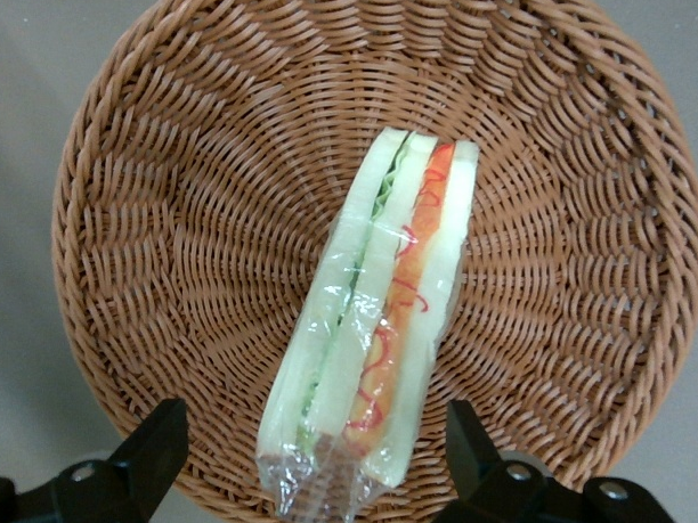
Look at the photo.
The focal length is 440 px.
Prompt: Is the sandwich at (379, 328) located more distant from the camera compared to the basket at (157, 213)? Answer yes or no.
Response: no

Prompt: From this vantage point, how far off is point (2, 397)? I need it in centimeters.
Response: Roughly 30.0 cm.

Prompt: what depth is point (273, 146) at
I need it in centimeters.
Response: Close to 23.6 cm.

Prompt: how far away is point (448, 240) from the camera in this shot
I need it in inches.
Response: About 6.8 in.

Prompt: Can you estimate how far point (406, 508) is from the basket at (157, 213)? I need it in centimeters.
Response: Looks like 21.0 cm.

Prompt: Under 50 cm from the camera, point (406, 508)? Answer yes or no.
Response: yes

